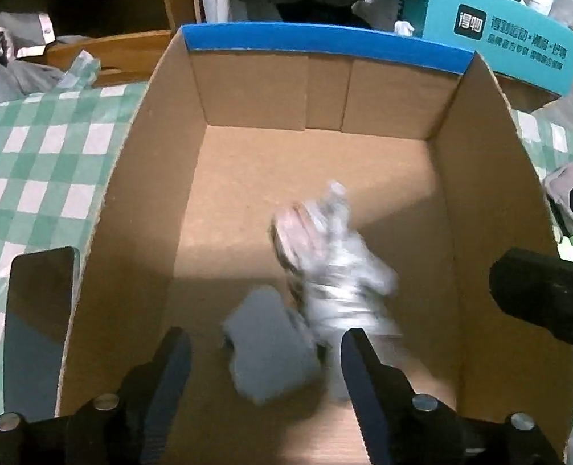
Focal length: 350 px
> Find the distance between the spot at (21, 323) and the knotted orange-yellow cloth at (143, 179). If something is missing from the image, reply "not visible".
not visible
